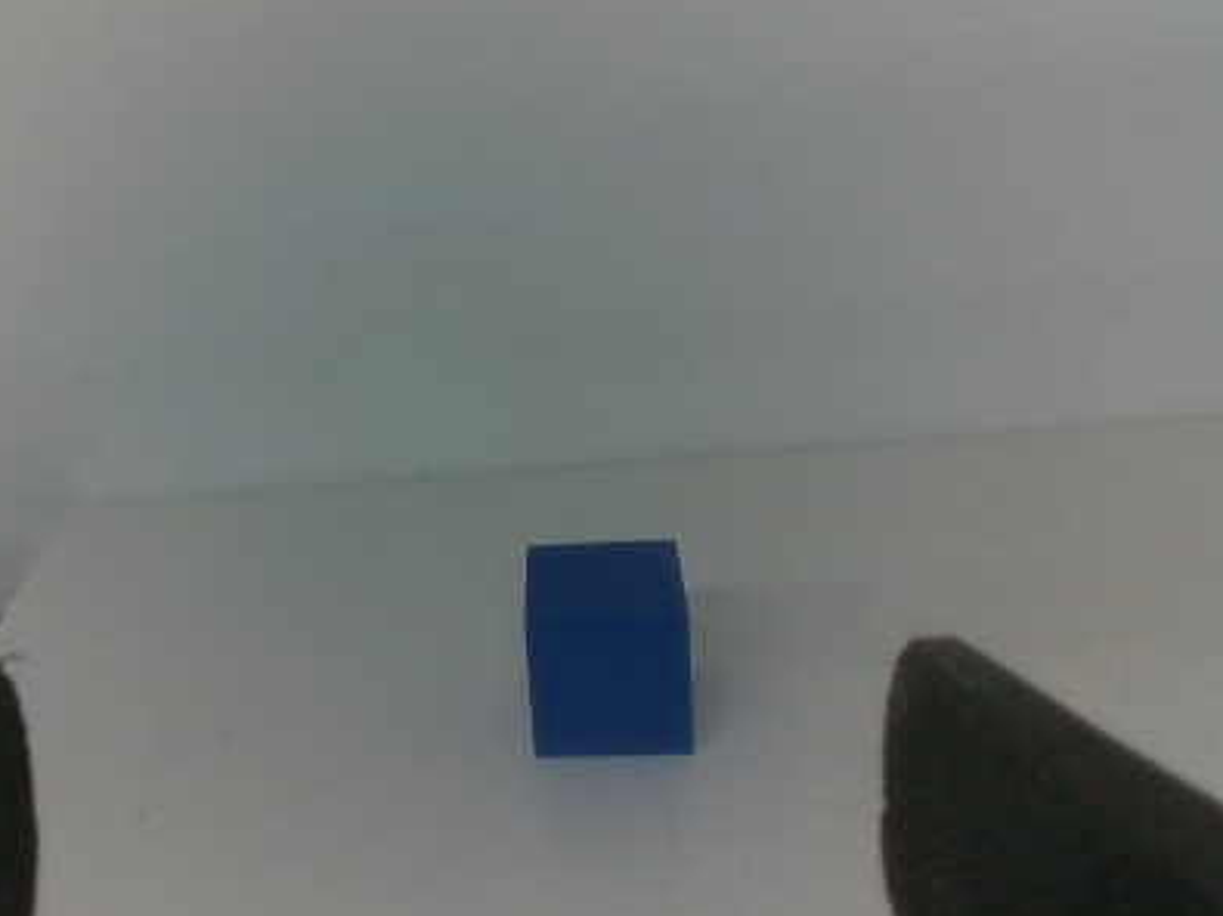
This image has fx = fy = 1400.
(1) Width across the blue cube, please.
Solution: 49 millimetres.
(2) What's the distance from my viewpoint to the blue cube?
Solution: 441 millimetres.
